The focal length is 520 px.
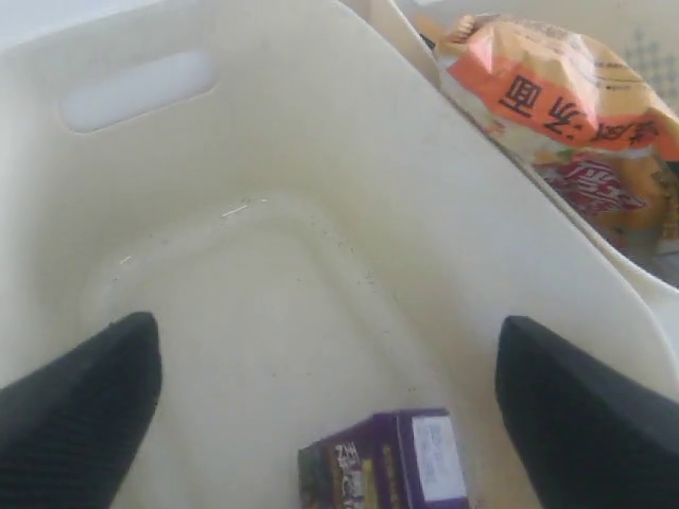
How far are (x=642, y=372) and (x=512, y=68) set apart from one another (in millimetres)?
91

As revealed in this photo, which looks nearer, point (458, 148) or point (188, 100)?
point (458, 148)

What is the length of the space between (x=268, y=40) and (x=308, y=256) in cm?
12.8

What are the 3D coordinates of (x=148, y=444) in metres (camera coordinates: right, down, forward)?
(-0.036, 0.041, 0.101)

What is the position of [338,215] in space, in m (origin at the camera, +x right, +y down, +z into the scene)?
(0.001, -0.009, 0.323)

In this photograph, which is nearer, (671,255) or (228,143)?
(671,255)

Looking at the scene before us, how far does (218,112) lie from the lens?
29.3 cm

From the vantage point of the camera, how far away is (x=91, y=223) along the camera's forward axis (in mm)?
284

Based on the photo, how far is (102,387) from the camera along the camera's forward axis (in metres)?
0.085

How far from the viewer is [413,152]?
8.58 inches

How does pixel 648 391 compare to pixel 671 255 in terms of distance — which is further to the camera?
pixel 671 255

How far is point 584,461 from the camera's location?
0.081 metres

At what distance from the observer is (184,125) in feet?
0.945

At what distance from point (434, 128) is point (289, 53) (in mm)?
98

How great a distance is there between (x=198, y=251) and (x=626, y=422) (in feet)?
0.924

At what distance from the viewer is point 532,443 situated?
0.325 ft

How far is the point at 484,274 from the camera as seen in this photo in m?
0.202
